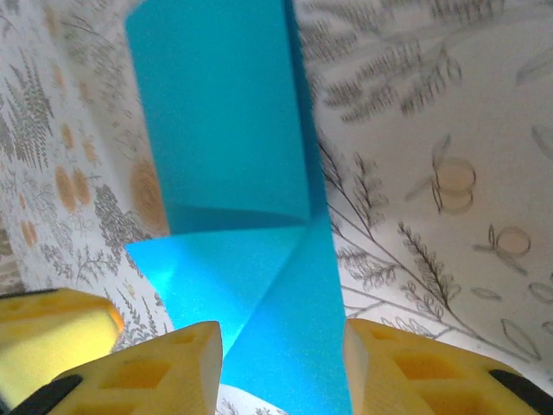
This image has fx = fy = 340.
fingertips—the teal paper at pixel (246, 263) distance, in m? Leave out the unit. 0.055
